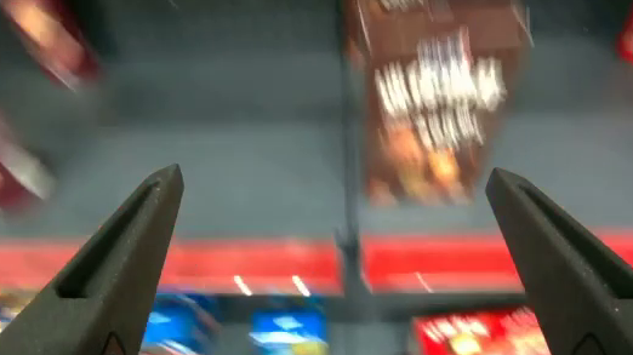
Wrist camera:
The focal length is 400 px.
foreground pick, the spot at pixel (34,215) vs the spot at pixel (621,337):
The spot at pixel (621,337).
Euclidean distance the spot at pixel (337,280) to the spot at pixel (423,207):
9.2cm.
the spot at pixel (581,320) → the spot at pixel (214,264) length:
28.4cm.
d(the spot at pixel (621,337), the spot at pixel (34,215)):
42.7cm.
